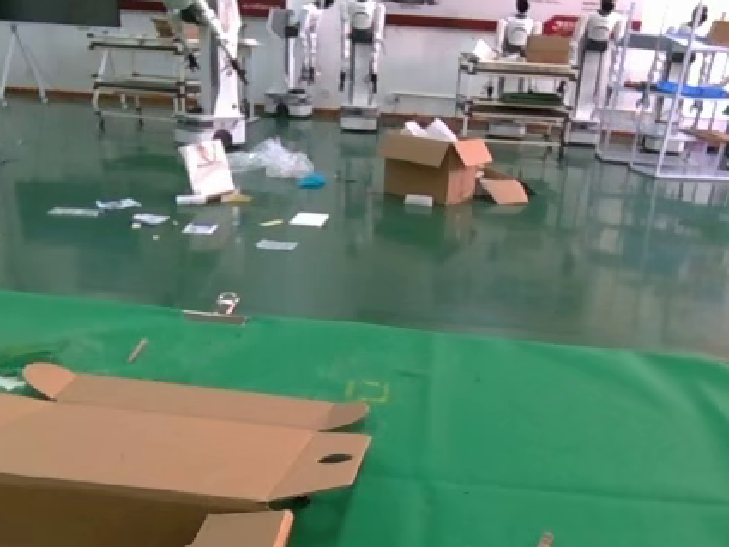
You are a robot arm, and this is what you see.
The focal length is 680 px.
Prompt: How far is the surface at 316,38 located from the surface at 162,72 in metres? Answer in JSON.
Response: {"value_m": 1.32}

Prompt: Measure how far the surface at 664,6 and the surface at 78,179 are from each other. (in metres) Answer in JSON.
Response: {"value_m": 4.54}

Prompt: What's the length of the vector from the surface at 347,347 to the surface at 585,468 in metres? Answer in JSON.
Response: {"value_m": 0.29}

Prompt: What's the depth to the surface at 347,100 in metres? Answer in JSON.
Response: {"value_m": 5.91}

